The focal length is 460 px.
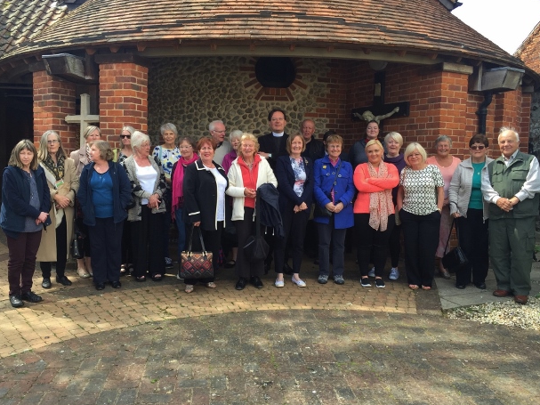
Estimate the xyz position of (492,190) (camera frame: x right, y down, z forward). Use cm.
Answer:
(241, -13, 502)

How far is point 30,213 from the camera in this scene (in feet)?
14.4

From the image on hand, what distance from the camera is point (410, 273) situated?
541cm

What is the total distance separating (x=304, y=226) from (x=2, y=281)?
3623 mm

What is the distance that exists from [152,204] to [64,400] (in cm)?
258

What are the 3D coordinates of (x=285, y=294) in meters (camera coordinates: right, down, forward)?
(0.17, 1.01, 5.08)

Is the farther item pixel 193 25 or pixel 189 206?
pixel 193 25

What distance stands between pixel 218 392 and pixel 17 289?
8.92 feet

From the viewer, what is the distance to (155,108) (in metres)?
7.94

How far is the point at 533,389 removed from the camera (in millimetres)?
3115

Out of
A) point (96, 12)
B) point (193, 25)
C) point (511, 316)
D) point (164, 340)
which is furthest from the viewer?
point (96, 12)

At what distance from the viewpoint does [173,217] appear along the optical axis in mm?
5579

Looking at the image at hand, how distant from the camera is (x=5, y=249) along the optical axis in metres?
7.24

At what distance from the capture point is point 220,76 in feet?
25.5

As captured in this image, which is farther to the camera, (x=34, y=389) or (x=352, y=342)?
(x=352, y=342)

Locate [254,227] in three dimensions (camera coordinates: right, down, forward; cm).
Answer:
(-17, 28, 522)

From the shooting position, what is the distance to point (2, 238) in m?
8.10

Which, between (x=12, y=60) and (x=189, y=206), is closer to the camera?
(x=189, y=206)

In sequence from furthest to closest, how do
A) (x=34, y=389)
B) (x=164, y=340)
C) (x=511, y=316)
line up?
(x=511, y=316) → (x=164, y=340) → (x=34, y=389)

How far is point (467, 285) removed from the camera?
554 centimetres

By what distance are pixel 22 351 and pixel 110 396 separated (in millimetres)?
1136

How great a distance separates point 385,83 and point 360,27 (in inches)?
60.0

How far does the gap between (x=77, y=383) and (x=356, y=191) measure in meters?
3.58
